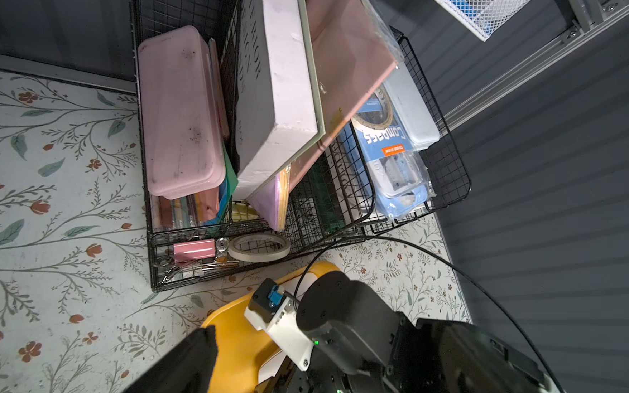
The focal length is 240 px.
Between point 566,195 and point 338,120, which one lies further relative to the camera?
point 566,195

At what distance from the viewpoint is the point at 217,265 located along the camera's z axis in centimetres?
36.4

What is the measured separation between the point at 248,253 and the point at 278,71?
8.63 inches

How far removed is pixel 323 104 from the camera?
0.244m

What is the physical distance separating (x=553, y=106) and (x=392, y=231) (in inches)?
17.62

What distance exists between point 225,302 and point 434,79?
654 millimetres

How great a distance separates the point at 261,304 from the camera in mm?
252

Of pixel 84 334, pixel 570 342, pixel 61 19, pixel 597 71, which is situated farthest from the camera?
pixel 570 342

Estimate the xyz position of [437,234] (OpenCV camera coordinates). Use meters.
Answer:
(0.359, 0.106, 0.685)

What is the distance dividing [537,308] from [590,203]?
0.260 metres

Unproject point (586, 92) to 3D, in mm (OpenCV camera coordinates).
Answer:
(568, -204, 481)

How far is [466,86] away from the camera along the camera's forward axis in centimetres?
65.3

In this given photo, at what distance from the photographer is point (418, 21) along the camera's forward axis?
0.452 metres

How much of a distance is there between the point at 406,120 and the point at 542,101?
0.454 m

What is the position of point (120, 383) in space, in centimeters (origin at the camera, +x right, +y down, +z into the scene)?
(-22.5, 20.3, 28.4)

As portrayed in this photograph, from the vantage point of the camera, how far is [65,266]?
0.297m

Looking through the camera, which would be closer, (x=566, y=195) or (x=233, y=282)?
(x=233, y=282)

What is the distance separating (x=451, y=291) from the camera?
0.634 m

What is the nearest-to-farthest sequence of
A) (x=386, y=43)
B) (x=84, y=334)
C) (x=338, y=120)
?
(x=386, y=43), (x=338, y=120), (x=84, y=334)

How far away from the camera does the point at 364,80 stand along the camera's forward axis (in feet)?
0.670

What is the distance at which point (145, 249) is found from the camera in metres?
0.339

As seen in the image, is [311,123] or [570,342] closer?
[311,123]

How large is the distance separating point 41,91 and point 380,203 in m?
0.474
